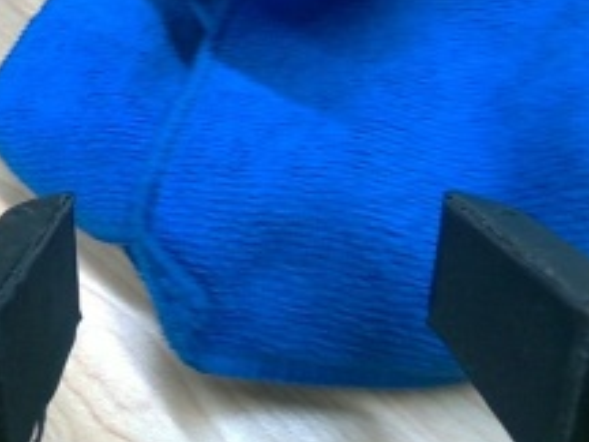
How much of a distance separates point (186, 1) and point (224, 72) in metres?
0.038

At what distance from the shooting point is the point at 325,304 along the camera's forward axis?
0.130m

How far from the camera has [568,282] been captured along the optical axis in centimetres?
7.5

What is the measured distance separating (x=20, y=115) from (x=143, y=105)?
34 mm

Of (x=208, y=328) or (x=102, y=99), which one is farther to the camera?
(x=102, y=99)

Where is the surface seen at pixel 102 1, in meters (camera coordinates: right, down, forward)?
(-0.057, -0.065, 0.167)

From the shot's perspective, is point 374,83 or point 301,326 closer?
point 301,326

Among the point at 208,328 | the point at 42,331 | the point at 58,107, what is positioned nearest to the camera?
the point at 42,331

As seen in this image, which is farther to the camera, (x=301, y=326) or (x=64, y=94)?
(x=64, y=94)

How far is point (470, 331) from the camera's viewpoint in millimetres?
92

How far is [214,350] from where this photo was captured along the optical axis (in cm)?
12.9

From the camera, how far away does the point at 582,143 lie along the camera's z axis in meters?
0.133

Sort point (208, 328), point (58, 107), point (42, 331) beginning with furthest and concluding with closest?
point (58, 107) > point (208, 328) > point (42, 331)

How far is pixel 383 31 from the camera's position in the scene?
0.525ft

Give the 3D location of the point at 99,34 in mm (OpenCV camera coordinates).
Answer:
(-55, -53, 158)

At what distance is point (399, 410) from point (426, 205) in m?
0.047

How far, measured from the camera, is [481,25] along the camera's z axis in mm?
157

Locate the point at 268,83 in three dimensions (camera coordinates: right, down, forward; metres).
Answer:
(-0.007, -0.036, 0.152)

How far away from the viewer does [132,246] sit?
13.4 centimetres

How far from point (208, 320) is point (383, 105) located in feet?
0.221

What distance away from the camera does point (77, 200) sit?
0.143 m

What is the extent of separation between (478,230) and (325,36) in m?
0.090
